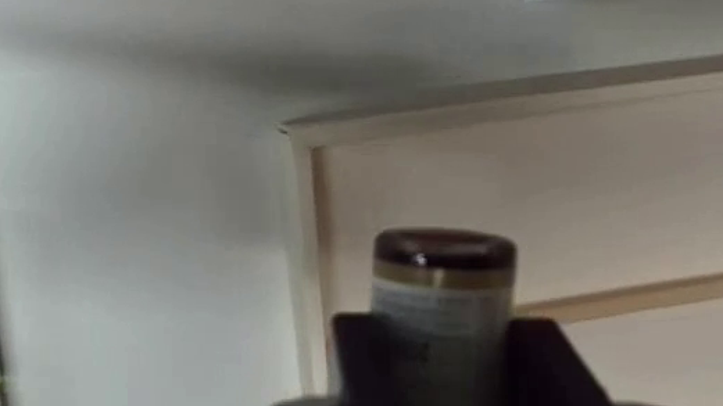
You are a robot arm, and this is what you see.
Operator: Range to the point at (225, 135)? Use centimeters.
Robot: The point at (225, 135) sits about 36.6 cm away.
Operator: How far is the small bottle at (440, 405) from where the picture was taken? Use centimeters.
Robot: 16.2 cm from the camera.
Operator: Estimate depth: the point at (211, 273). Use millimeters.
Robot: That's 373 mm.
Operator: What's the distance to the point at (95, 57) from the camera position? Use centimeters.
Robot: Its depth is about 34.7 cm.
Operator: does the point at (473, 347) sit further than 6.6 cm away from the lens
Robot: Yes.
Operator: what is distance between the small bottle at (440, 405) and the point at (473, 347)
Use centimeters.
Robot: ~1.1 cm
